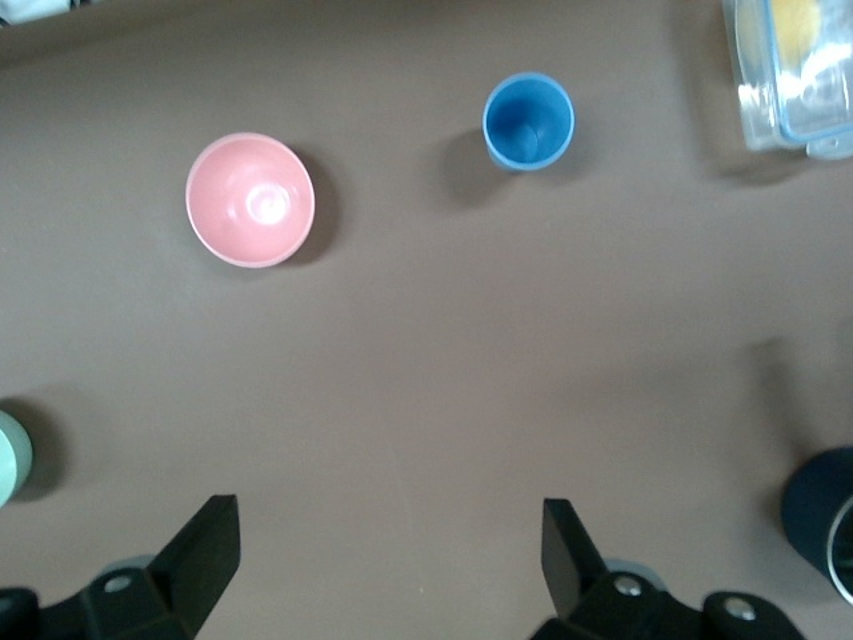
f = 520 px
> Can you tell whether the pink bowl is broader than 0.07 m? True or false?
True.
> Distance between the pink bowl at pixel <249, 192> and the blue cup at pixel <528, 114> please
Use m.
Around 0.316 m.
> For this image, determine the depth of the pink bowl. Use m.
Around 0.573 m.
